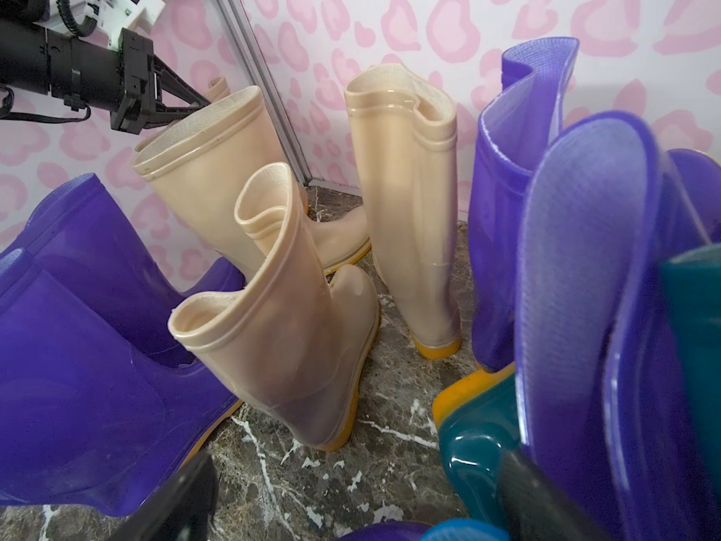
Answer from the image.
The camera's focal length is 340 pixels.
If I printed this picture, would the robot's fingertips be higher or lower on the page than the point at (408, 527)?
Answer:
In the picture, the robot's fingertips appear higher than the point at (408, 527).
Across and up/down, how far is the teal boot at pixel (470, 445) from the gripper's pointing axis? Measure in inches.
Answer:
You'd move 3.8 in right and 6.2 in down.
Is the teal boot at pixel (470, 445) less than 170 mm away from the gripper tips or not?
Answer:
No
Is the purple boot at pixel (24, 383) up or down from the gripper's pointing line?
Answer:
You'd move down.
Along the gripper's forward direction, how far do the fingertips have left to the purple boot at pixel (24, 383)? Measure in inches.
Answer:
Estimated 5.6 in.
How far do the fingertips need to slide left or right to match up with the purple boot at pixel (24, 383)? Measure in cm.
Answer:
Approximately 26.7 cm left.
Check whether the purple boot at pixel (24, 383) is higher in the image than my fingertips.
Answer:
Yes.
